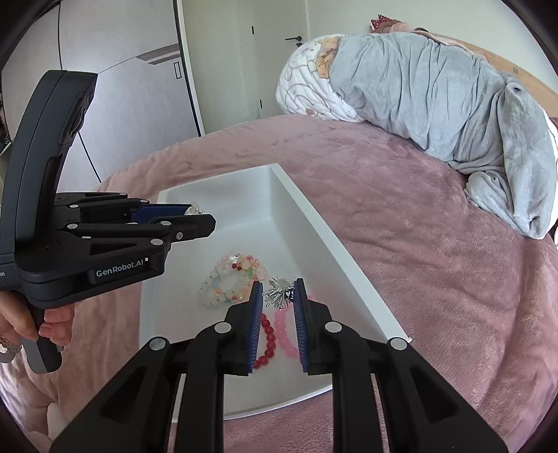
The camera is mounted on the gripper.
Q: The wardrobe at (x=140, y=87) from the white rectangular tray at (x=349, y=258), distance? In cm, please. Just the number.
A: 171.2
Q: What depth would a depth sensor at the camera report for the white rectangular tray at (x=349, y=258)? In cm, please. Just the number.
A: 17.2
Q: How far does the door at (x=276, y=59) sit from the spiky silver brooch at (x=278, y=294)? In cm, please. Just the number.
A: 225.0
